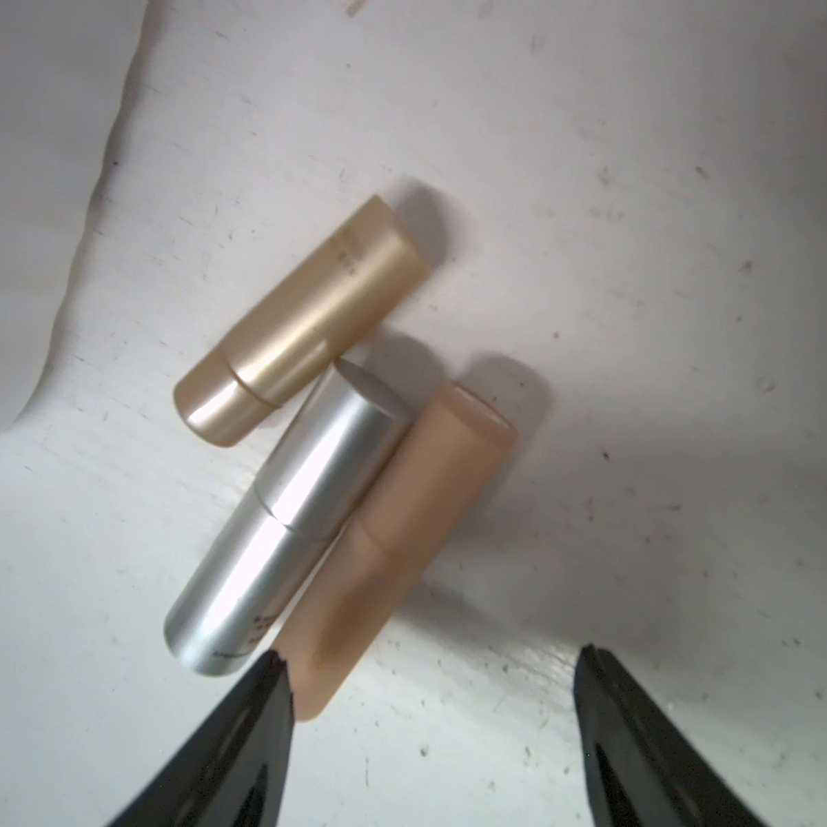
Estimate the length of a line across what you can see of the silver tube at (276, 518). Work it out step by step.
True size: about 2.1 cm
Edges: (244, 497), (324, 550)
Size in pixels = sqrt((324 - 244)^2 + (550 - 497)^2) = 96 px
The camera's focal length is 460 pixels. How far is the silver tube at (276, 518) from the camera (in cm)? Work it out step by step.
Depth = focal length * true size / size in pixels = 460 * 2.1 / 96 = 10.1 cm
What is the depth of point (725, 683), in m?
0.112
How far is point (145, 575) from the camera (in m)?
0.131
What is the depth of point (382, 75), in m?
0.108
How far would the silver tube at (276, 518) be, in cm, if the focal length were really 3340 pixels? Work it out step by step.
Depth = focal length * true size / size in pixels = 3340 * 2.1 / 96 = 73.1 cm
